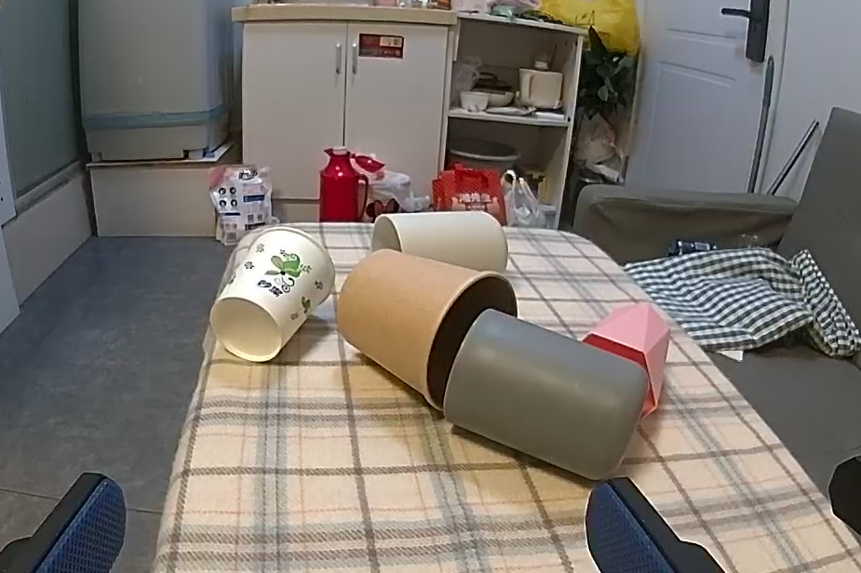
Which way would a fan aimed from the white patterned cup at 284,272 at the grey cup at 563,402 push the air, right or left as seen by the camera?
right
Which side of the grey cup at 563,402, left or right in the image, would need padding to protect it from a sideways knock against the brown cup at 409,313?
left
